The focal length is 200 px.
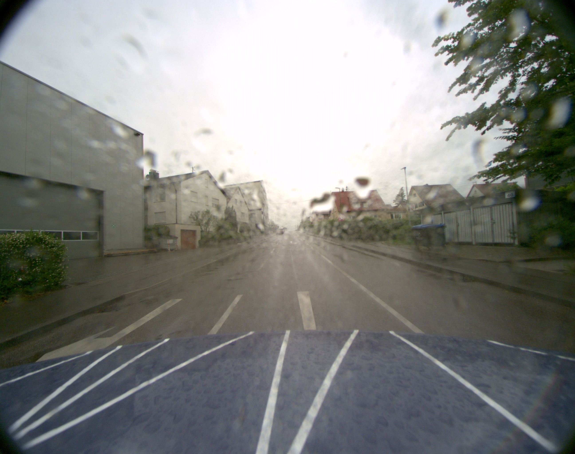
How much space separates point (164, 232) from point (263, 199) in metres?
44.7

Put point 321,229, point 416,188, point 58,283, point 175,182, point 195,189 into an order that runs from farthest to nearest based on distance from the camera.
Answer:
point 416,188 → point 321,229 → point 195,189 → point 175,182 → point 58,283

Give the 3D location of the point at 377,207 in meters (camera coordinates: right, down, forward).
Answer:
(18.93, -4.71, 43.12)

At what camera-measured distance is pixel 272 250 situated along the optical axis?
16.0m

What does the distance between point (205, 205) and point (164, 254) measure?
14233 mm

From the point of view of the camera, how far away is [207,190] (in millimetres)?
29765

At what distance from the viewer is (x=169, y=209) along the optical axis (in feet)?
82.3

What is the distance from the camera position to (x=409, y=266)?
26.6 ft

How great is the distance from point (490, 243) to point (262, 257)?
36.7 feet

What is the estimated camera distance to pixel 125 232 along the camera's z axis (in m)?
16.6

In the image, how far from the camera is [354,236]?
22602mm

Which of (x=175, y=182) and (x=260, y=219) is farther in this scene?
(x=260, y=219)

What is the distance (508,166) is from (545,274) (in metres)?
3.50

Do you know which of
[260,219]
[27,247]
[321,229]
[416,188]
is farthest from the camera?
[260,219]

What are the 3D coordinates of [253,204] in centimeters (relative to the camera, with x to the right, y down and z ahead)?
(-1051, -736, 5984)

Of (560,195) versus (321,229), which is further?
(321,229)

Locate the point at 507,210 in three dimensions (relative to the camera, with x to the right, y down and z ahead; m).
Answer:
(8.94, -0.76, 8.25)

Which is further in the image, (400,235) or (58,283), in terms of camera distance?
(400,235)

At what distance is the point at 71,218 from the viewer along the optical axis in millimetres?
13684

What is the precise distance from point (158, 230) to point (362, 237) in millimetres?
20575

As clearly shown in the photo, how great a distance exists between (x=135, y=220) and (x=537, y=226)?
24718mm

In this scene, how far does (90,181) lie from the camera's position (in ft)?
47.5

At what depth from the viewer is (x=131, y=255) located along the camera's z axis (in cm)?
1578
